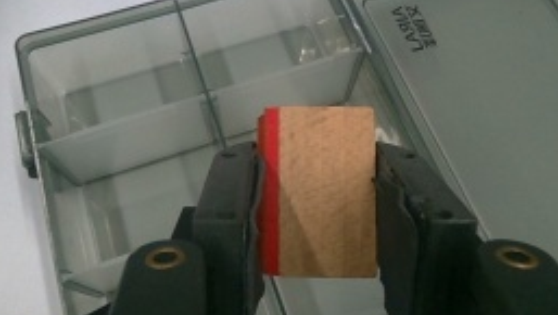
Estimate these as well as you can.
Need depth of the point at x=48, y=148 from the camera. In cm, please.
16.7 centimetres
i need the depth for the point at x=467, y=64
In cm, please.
22.2 centimetres
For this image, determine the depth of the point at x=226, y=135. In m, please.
0.207 metres
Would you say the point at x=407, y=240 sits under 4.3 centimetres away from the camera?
no
